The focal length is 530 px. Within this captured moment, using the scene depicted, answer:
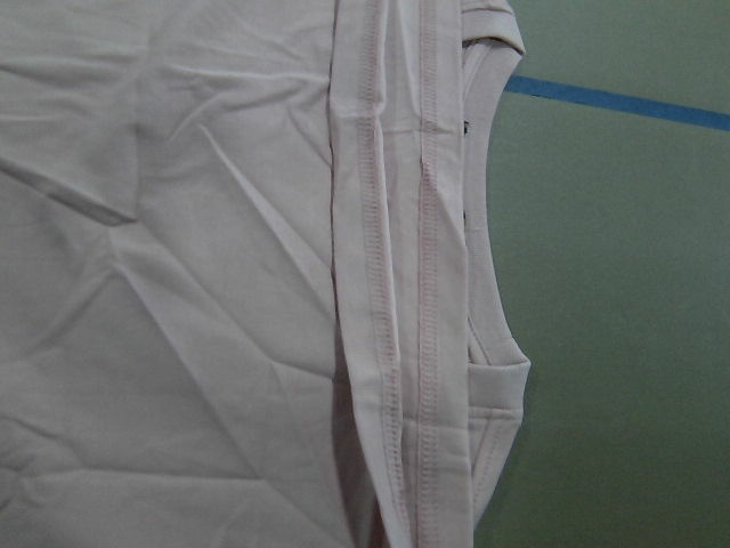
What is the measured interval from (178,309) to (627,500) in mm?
192

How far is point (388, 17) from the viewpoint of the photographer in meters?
0.25

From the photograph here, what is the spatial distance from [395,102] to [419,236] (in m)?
0.06

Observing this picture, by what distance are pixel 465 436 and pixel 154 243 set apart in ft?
0.46

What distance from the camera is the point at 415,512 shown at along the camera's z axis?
0.629 ft

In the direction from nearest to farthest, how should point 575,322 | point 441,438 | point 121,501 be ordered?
point 121,501 → point 441,438 → point 575,322

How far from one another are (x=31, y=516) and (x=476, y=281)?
179 millimetres

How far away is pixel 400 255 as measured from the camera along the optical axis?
218mm

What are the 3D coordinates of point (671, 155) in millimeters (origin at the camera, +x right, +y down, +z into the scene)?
(154, -59, 266)

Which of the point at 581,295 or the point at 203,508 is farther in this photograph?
the point at 581,295

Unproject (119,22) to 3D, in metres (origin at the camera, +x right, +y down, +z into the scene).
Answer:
(-0.103, -0.104, 0.219)

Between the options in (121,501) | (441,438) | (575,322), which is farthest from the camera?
(575,322)

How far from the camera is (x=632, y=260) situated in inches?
9.59

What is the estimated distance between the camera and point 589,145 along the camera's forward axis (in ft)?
0.84

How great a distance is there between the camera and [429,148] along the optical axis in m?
0.23

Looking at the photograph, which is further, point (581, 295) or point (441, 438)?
point (581, 295)

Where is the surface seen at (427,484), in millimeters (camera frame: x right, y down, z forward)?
(22, 78, 195)

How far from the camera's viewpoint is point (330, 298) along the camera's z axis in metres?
0.21

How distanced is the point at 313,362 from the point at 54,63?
15.6 centimetres

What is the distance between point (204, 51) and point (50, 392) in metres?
0.15

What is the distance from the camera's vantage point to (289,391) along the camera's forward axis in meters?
0.19

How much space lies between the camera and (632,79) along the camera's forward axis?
274mm

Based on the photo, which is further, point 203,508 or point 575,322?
point 575,322
